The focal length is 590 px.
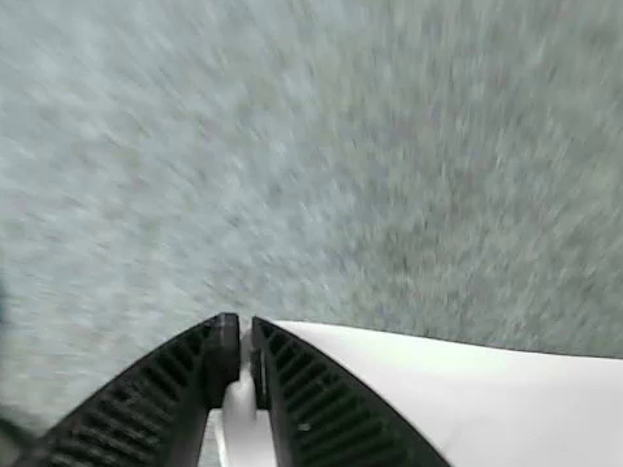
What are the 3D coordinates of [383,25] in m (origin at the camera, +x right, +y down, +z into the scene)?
(0.023, -0.068, 0.195)

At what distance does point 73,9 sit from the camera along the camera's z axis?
19.0 cm

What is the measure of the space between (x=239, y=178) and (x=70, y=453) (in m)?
0.13

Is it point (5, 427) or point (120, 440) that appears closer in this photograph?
point (120, 440)

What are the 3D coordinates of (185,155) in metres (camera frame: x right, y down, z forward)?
(-0.043, -0.027, 0.200)

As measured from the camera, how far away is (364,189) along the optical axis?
204mm

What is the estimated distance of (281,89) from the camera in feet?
0.65

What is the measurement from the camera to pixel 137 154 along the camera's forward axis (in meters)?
0.20

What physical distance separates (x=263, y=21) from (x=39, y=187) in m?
0.10

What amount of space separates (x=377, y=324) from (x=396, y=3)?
0.355 feet

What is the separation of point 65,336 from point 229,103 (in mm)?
101

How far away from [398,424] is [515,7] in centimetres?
15.1

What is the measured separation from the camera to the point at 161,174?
201 millimetres

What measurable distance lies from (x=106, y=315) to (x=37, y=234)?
0.04 metres

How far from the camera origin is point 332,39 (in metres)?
0.20

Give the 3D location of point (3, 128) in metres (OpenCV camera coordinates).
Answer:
(-0.106, -0.036, 0.196)

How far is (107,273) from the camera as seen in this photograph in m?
0.20

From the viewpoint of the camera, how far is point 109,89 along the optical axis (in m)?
0.20

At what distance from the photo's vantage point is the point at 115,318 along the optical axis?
0.21 metres

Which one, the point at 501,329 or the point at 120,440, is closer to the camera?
the point at 120,440
